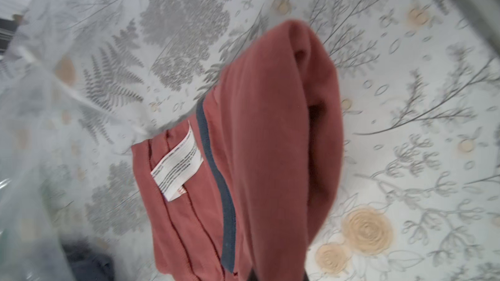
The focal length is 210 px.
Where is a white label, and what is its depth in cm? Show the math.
Location: (177, 167)
Edges: (167, 153), (193, 175)
Apparent size = sqrt((193 - 167)^2 + (175 - 153)^2) = 34 px
Actual size: about 3.3 cm
Distance = focal length * actual size / apparent size = 210 * 3.3 / 34 = 20.4 cm
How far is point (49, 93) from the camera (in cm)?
29.9
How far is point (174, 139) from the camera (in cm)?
21.0
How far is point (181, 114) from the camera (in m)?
0.23
